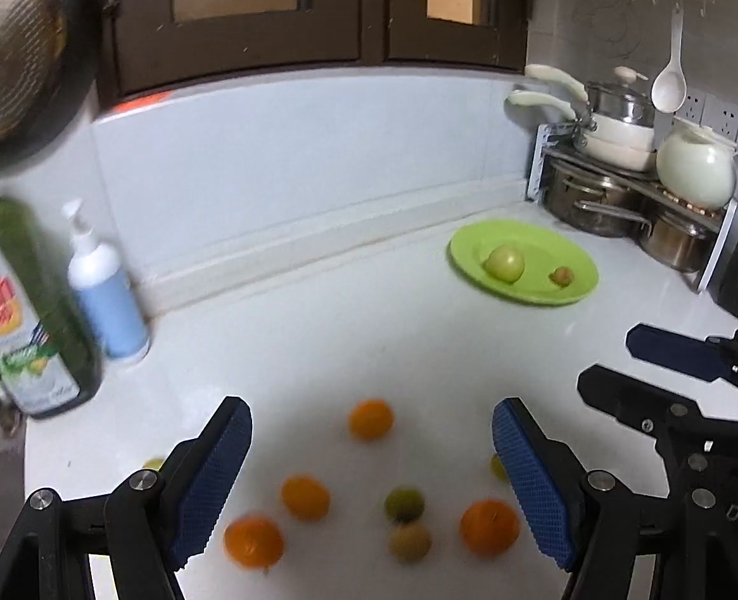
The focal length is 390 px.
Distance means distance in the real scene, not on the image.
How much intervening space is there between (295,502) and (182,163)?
364mm

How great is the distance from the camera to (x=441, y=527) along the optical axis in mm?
247

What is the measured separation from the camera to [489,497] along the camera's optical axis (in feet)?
0.870

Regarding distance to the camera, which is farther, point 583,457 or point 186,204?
point 186,204

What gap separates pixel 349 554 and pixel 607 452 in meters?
0.240

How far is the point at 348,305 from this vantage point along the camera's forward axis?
1.518 ft

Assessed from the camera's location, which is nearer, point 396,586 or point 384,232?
point 396,586

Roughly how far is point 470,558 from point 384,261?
1.307 feet

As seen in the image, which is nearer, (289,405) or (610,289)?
(289,405)

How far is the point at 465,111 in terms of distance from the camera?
0.564 meters

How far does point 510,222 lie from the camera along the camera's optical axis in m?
0.606

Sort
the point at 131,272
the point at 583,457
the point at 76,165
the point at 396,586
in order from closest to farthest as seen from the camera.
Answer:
the point at 396,586
the point at 583,457
the point at 76,165
the point at 131,272

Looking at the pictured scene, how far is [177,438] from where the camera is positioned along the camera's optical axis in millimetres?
304

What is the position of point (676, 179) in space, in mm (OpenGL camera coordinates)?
(493, 194, -458)

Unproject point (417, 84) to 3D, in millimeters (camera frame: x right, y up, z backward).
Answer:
(68, 307, -493)

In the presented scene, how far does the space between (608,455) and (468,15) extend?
0.710 meters

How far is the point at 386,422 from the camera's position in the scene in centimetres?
30.6

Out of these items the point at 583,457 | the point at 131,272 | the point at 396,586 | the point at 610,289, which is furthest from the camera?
the point at 610,289

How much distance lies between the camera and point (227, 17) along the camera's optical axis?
36.7 cm

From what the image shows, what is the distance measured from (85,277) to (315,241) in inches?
12.04

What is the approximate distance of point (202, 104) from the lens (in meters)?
0.361

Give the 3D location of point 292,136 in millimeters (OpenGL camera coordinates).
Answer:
(-94, 200, -442)

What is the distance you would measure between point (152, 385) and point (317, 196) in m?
0.317
